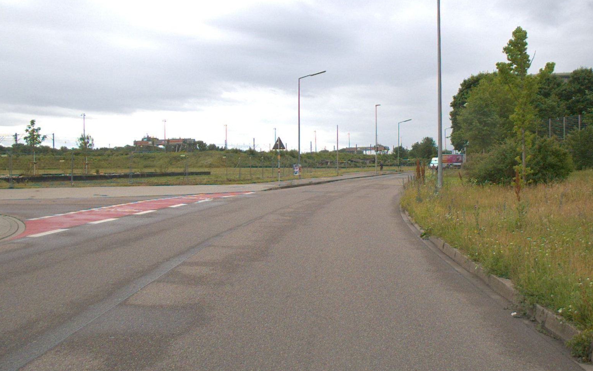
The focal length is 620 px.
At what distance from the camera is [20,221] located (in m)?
15.4

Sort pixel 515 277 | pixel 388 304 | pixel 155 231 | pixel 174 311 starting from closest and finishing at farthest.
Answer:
1. pixel 174 311
2. pixel 388 304
3. pixel 515 277
4. pixel 155 231

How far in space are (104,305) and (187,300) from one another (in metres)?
0.82

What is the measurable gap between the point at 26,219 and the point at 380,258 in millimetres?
10359

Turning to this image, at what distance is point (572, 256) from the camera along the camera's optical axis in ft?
21.5

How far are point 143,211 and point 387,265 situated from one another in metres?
10.9

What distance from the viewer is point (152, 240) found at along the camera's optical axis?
1148cm

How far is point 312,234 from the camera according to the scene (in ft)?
40.5

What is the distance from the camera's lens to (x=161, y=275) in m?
7.95

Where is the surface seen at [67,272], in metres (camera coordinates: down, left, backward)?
(1.07, 2.97, -8.18)

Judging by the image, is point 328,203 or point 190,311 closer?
point 190,311

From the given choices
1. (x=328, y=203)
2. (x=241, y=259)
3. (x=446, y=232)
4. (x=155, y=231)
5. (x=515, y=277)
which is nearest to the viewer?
(x=515, y=277)

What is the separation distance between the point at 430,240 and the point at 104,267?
19.2ft

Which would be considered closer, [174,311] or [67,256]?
[174,311]

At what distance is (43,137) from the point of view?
2611 inches

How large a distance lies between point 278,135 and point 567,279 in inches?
1305

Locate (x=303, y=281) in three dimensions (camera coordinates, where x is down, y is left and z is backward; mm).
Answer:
(1128, -82, -7692)

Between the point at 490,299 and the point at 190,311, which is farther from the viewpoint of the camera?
the point at 490,299

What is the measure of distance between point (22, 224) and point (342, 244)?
25.9 ft

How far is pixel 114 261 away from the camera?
9.05 meters

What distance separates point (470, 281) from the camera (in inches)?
302

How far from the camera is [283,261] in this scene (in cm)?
905

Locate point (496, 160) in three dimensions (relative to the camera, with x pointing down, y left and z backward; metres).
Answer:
(-0.86, -7.32, -22.46)
